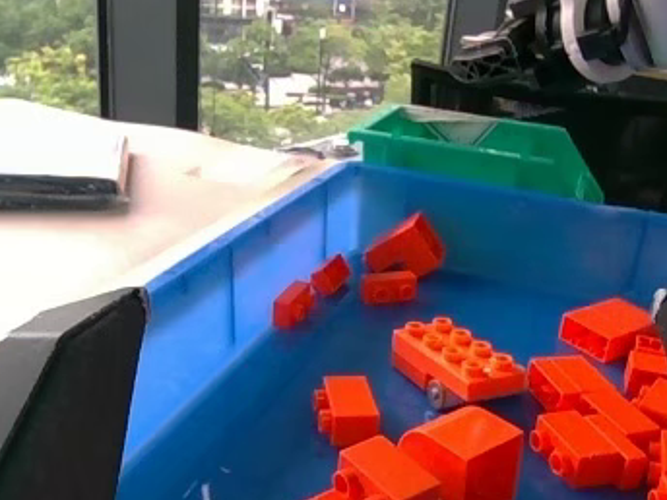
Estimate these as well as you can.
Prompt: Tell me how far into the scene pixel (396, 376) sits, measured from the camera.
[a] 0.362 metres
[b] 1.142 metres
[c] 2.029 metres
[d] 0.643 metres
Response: a

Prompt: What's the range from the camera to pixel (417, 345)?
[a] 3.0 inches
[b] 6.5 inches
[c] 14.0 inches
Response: c

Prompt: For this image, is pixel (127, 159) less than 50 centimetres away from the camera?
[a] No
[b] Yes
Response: a

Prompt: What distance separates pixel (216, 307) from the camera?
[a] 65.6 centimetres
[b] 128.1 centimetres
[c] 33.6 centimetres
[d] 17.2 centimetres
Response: c

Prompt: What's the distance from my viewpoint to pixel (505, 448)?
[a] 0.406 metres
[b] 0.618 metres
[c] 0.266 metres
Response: c

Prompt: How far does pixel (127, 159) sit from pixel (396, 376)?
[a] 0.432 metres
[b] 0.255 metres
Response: a

